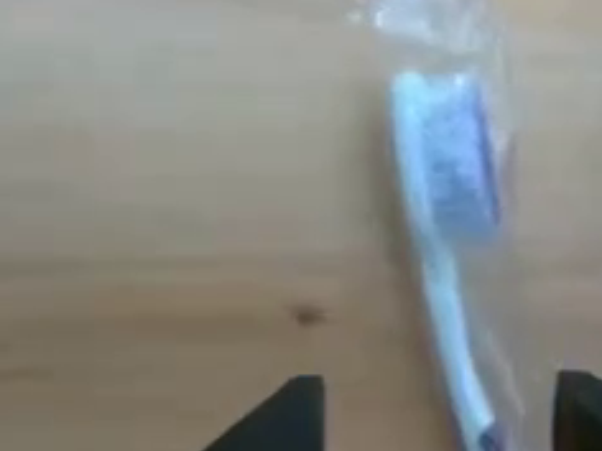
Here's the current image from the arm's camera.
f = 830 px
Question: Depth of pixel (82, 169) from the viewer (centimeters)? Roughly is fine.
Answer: Roughly 15 centimeters from the viewpoint.

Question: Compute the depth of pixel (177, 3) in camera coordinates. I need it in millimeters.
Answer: Its depth is about 151 millimeters.

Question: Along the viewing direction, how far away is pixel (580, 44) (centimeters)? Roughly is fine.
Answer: Depth: 16 centimeters.

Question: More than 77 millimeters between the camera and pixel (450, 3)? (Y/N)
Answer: Y

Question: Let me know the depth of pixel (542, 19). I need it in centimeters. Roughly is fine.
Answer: About 16 centimeters.

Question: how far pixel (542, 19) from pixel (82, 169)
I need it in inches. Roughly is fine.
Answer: Roughly 4 inches in a straight line.

